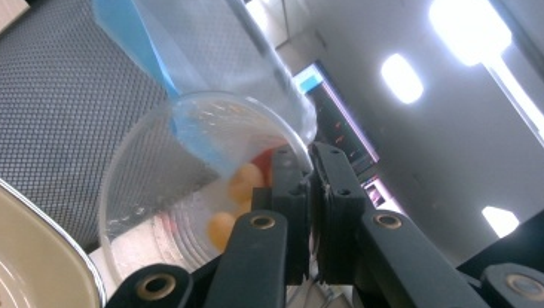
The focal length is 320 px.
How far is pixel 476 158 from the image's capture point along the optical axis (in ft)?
9.25

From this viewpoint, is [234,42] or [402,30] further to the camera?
[402,30]

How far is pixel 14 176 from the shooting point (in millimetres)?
220

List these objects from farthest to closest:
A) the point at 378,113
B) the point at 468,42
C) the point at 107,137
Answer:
the point at 378,113 > the point at 468,42 > the point at 107,137

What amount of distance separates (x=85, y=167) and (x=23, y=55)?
86mm

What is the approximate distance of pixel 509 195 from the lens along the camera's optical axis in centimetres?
272.9

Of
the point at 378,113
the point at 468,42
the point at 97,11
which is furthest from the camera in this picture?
the point at 378,113

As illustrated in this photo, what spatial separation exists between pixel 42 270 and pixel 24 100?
0.12m

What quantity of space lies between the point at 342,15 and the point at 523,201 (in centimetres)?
230.0

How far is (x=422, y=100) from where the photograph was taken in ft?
9.66

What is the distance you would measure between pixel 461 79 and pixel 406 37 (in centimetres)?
56.8

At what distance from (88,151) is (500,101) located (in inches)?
112.21

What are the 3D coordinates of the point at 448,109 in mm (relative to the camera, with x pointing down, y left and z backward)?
(-387, -1526, -2766)

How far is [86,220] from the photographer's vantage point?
0.25m

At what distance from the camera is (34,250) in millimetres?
157

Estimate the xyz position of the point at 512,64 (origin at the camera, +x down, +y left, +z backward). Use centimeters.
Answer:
(-62.1, -167.2, -220.4)

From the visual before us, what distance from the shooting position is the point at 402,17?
2630 millimetres

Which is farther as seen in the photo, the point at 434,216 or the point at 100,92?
the point at 434,216

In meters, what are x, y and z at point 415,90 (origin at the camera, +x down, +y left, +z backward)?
(-0.589, -1.322, -2.944)

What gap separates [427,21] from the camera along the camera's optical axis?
248.2 centimetres

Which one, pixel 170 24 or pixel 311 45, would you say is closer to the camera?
pixel 170 24

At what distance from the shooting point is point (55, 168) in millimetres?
222

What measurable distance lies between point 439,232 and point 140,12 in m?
4.13
